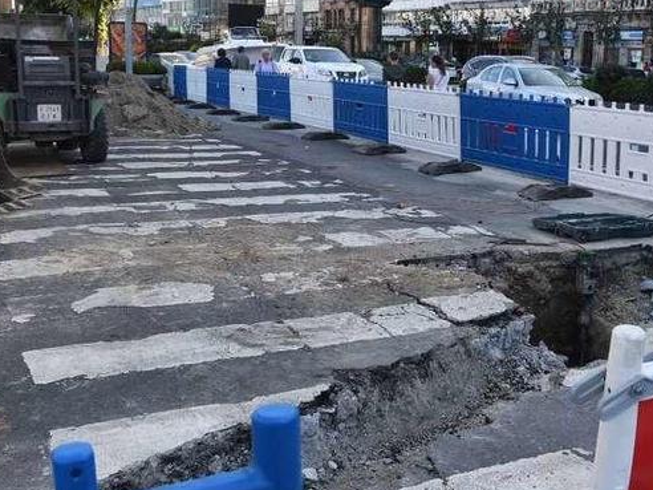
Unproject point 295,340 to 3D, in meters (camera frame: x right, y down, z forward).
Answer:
(-0.18, 0.56, 5.42)

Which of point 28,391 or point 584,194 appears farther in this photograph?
point 584,194

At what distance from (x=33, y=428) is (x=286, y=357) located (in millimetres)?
1391

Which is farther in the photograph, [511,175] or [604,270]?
[511,175]

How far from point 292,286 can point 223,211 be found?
316 centimetres

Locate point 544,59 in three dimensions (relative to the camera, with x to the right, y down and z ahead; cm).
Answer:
(1597, -1363, 6573)

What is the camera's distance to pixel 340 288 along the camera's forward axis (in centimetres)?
653

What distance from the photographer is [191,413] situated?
173 inches

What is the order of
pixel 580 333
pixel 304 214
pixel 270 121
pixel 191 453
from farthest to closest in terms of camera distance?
pixel 270 121, pixel 304 214, pixel 580 333, pixel 191 453

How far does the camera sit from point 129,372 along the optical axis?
4938 mm

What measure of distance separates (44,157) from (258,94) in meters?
8.45

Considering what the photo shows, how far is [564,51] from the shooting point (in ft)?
221

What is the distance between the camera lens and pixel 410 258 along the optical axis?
7.38 m

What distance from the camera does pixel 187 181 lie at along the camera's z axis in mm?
11714

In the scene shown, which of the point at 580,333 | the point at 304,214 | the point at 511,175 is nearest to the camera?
the point at 580,333

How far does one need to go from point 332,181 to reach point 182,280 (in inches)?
213

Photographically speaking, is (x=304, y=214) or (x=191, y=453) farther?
(x=304, y=214)

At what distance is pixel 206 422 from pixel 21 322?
6.81 feet

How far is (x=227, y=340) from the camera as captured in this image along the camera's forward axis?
5.44 metres

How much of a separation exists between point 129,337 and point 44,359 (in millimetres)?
517

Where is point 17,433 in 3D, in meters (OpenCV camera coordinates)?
(-1.36, 0.84, 4.24)

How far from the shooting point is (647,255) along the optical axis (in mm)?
7659

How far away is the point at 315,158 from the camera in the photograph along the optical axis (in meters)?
14.3
